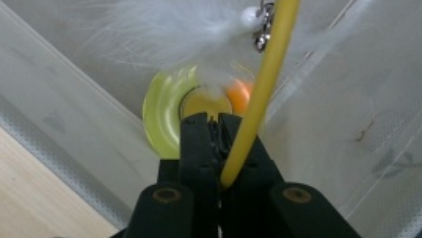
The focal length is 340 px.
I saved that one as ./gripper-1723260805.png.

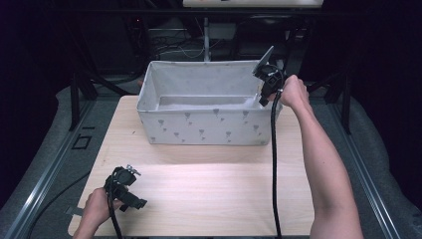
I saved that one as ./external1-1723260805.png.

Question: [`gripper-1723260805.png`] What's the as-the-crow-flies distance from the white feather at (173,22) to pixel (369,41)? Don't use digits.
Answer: fourteen centimetres

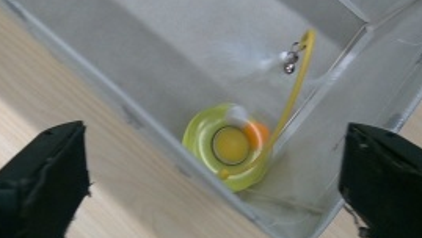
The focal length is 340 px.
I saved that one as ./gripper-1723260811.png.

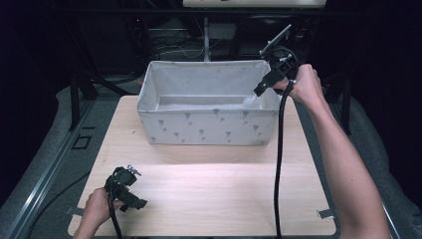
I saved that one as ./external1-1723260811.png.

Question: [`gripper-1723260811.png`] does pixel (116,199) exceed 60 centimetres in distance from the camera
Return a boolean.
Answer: false

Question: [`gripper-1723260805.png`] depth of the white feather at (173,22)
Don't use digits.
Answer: twenty-eight centimetres

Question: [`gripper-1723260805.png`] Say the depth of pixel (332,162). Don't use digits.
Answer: seventeen centimetres

